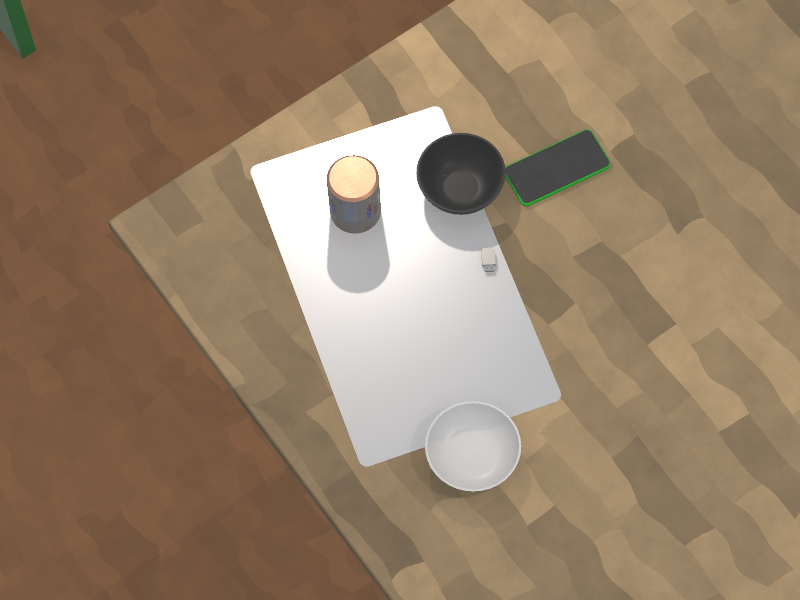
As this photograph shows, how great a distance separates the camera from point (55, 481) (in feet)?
14.01

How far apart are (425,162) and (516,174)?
135mm

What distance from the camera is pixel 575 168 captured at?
349.2 cm

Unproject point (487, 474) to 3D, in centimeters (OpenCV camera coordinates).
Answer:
(12.0, 24.0, 330.4)

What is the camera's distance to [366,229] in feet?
11.34

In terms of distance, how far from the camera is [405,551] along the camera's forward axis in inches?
128.65

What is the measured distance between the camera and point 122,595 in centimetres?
418.2

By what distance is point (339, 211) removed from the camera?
3.41 metres

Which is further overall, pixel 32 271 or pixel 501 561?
pixel 32 271

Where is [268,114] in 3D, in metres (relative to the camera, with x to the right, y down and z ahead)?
(-0.250, -0.353, 4.565)

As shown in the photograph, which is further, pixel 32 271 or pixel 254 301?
pixel 32 271

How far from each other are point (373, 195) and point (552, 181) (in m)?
0.28

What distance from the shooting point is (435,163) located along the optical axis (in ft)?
11.44

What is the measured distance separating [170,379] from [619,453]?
1256 millimetres

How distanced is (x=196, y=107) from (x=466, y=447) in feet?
4.78

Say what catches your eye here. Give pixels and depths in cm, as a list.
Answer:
- can (354, 194): 336.8 cm
- phone (557, 167): 349.3 cm

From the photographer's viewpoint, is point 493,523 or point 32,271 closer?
point 493,523

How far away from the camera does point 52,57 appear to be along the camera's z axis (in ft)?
15.18
